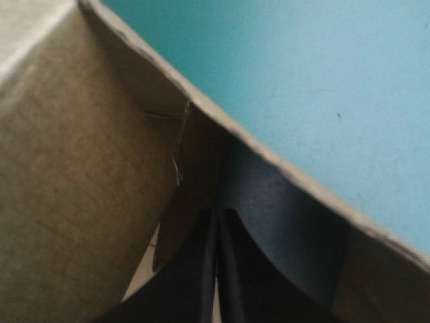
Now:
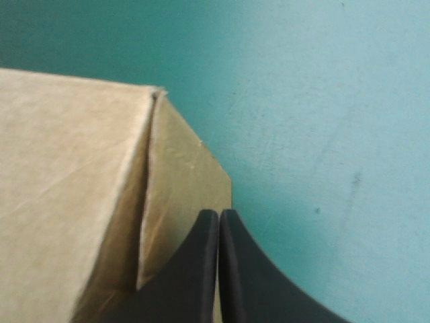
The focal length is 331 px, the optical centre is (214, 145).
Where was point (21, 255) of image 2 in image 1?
out of view
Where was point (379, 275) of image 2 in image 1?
out of view
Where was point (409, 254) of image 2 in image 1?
out of view
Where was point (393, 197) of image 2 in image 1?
out of view
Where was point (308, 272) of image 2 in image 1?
out of view
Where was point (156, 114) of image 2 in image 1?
moved
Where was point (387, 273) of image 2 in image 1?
out of view
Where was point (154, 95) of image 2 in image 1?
moved
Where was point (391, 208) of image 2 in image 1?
out of view
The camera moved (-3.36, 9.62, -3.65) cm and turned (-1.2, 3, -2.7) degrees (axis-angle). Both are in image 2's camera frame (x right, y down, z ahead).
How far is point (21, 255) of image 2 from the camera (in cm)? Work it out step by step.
Match in image 1: out of view, so can't triangulate
Estimated depth: about 8.8 cm
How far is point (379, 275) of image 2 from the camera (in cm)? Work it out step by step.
Match in image 1: out of view, so can't triangulate
Estimated depth: about 24.4 cm
